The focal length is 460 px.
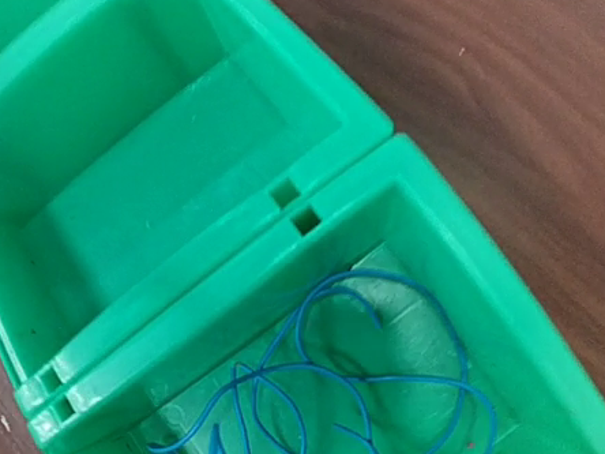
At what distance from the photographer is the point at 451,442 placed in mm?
170

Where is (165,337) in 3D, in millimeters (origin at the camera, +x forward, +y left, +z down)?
(115, 36, 29)

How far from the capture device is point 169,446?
183 millimetres

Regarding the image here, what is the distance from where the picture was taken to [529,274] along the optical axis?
184 mm

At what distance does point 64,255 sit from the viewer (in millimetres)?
212

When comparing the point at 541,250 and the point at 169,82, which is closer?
the point at 541,250

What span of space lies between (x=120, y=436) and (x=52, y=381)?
0.246ft

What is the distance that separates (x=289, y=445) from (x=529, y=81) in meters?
0.20

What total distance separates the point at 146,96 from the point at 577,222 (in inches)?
8.25

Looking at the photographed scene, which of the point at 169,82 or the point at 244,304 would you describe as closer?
the point at 244,304

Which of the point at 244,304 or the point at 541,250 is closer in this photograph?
the point at 244,304

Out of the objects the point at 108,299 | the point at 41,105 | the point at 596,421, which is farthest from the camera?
the point at 108,299

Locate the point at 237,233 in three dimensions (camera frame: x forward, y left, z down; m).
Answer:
(0.119, 0.017, 0.002)

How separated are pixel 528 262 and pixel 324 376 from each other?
10.1 centimetres

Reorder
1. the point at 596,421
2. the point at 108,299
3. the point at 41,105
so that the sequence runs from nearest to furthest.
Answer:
the point at 596,421 → the point at 41,105 → the point at 108,299

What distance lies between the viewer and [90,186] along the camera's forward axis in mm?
218

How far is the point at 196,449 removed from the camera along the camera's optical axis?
18.3 centimetres

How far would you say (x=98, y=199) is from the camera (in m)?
0.22

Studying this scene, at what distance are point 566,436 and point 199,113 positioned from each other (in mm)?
204

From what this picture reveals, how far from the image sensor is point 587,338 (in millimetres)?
173

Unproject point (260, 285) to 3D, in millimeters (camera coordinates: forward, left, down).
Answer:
(116, 11, 15)

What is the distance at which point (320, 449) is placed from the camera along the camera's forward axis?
0.18 meters

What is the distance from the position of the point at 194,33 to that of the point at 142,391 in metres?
0.15
